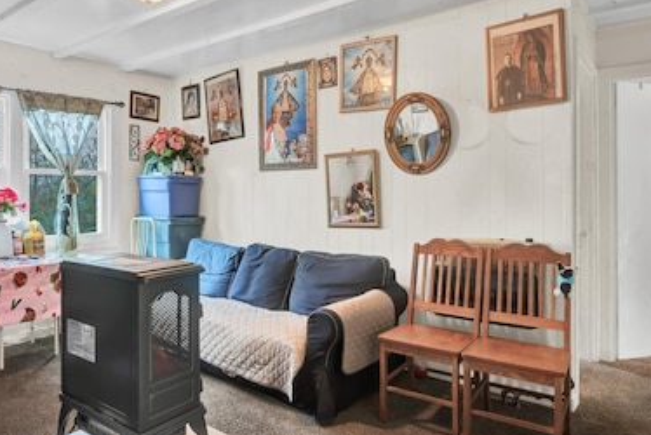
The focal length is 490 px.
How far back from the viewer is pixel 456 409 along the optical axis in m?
2.44

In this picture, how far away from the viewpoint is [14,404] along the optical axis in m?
2.75

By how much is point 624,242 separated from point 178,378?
348 centimetres

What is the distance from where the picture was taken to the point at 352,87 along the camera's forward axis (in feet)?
11.4

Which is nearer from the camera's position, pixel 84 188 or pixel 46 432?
pixel 46 432

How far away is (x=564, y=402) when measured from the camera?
244 centimetres

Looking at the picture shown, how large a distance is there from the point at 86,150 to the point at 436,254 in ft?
10.2

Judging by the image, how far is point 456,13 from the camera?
305cm

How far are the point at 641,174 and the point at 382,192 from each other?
193cm

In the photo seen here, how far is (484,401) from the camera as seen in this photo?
2819mm

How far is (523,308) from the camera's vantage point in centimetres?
275

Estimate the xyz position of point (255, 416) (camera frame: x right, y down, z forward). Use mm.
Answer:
(-396, 1087, 2713)

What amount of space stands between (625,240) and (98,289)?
12.1 ft

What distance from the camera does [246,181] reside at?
164 inches

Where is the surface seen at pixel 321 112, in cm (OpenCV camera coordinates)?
(-4, -81, 365)

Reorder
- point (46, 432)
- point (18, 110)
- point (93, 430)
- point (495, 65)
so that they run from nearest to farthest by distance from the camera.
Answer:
point (93, 430)
point (46, 432)
point (495, 65)
point (18, 110)

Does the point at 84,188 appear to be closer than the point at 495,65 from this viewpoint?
No

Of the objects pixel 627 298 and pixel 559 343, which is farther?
pixel 627 298

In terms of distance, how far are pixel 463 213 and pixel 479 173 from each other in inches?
10.5

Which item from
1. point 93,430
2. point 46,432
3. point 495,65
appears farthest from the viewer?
point 495,65

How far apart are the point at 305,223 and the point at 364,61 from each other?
50.6 inches

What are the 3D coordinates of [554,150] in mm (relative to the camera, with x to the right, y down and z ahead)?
(1270, -382, 2790)

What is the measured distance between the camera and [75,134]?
13.2 feet
